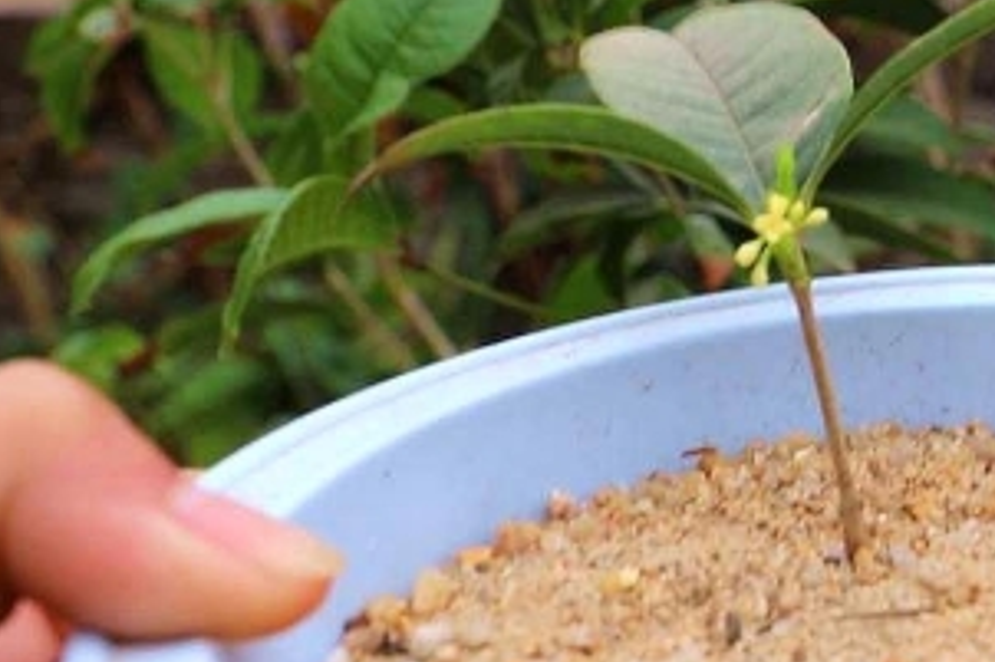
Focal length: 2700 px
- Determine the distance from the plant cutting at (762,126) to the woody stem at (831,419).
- roughly 1.2 inches
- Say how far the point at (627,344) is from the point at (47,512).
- roughly 2.5 inches
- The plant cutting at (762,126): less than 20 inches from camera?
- yep
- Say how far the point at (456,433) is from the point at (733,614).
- roughly 1.3 inches
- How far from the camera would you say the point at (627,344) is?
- roughly 10.8 inches
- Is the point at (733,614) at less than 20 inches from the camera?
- yep
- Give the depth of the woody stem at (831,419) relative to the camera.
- roughly 10.2 inches
